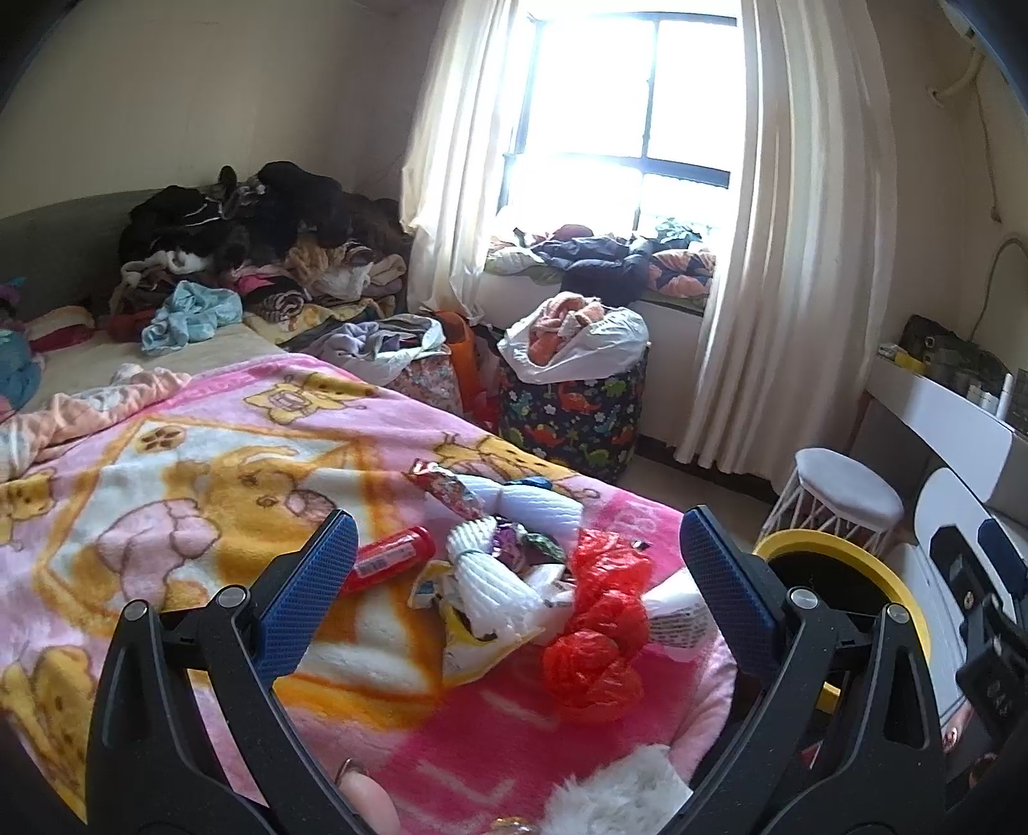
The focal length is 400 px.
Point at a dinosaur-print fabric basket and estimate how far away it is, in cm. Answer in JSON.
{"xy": [579, 424], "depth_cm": 126.7}
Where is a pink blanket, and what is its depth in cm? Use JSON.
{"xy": [340, 436], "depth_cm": 49.8}
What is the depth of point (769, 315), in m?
1.117
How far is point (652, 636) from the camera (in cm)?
23.9
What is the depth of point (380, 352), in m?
1.322
